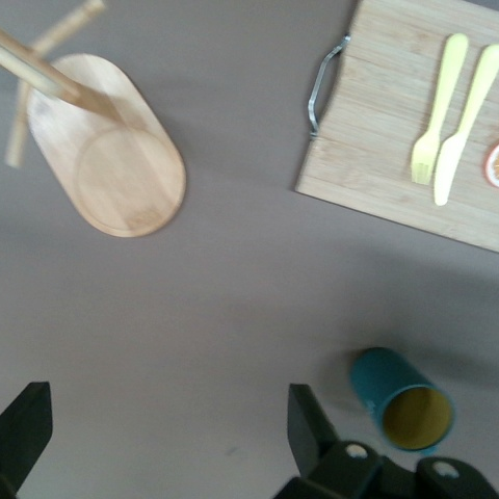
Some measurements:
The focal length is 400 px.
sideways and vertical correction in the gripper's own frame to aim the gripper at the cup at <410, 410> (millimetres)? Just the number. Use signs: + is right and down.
266, 150

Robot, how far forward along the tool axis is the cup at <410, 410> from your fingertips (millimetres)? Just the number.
299

